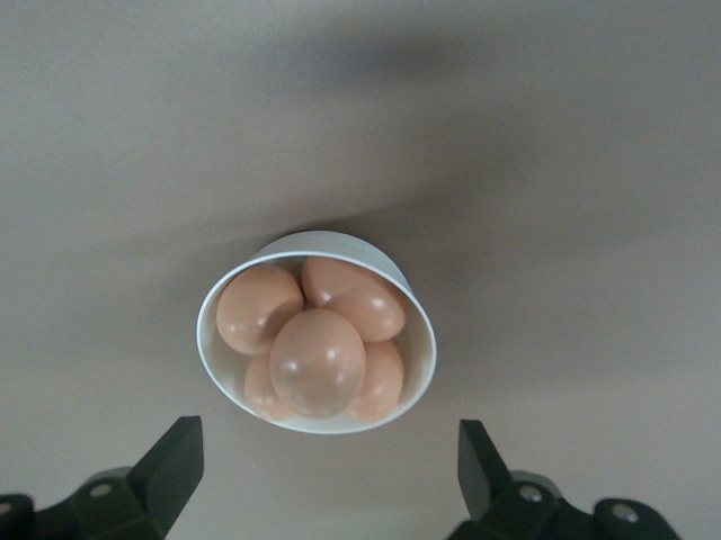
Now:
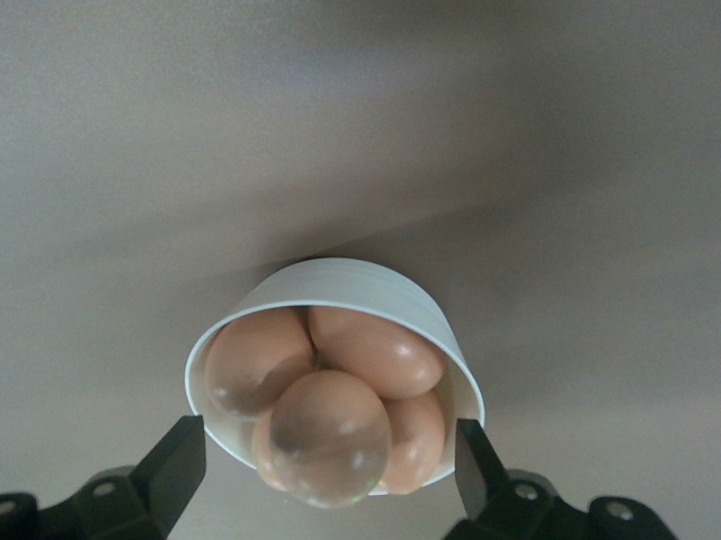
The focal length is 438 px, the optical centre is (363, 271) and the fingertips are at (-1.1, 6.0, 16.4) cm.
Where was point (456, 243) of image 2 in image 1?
[416, 225]
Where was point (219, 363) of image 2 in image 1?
[229, 306]
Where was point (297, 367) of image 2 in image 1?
[292, 310]
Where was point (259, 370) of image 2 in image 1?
[262, 310]
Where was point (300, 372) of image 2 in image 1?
[294, 313]
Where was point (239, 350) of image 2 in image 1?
[246, 294]
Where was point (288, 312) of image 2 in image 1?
[285, 267]
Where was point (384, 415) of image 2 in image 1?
[361, 346]
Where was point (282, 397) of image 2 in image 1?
[279, 333]
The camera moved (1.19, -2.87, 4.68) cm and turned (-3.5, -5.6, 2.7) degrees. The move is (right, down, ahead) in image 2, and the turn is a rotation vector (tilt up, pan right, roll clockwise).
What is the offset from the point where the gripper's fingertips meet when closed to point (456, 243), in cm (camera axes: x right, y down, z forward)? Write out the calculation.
Same point in image 1: (416, 225)
Lens distortion: small
With the camera's turn undone = (416, 225) rotated by (3.5, 5.6, -2.7) degrees = (458, 193)
Shift in y = 193 - 243 = -50 px
Pixels from centre = 193 - 271 = -78 px
Depth = (focal length * move down - pixels from centre * move ahead) / shift = (438 * (-2.87) - (-78) * 4.68) / (-50) = (-1257.06 - (-365.04)) / (-50) = -892.02 / (-50) = 17.8 cm
Right of the camera = (x - centre x) * depth / focal length = (456 - 363) * 17.8 / 438 = 3.8 cm
Down from the camera = (y - centre y) * depth / focal length = (243 - 271) * 17.8 / 438 = -1.1 cm
Offset = (right, down, depth) - fingertips = (3.8, -1.1, 17.8) - (-1.1, 6.0, 16.4) = (4.9, -7.1, 1.4) cm
Would the fingertips close on that exact spot? no
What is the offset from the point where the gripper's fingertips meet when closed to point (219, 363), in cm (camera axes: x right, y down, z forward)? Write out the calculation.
Same point in image 1: (229, 306)
Lens distortion: small
With the camera's turn undone = (229, 306) rotated by (3.5, 5.6, -2.7) degrees = (276, 284)
Shift in y = 284 - 363 = -79 px
Pixels from centre = 284 - 271 = 13 px
Depth = (focal length * move down - pixels from centre * move ahead) / shift = (438 * (-2.87) - 13 * 4.68) / (-79) = (-1257.06 - 60.84) / (-79) = -1317.9 / (-79) = 16.7 cm
Right of the camera = (x - centre x) * depth / focal length = (219 - 363) * 16.7 / 438 = -5.5 cm
Down from the camera = (y - centre y) * depth / focal length = (363 - 271) * 16.7 / 438 = 3.5 cm
Offset = (right, down, depth) - fingertips = (-5.5, 3.5, 16.7) - (-1.1, 6.0, 16.4) = (-4.4, -2.5, 0.3) cm
Would the fingertips close on that exact spot? no
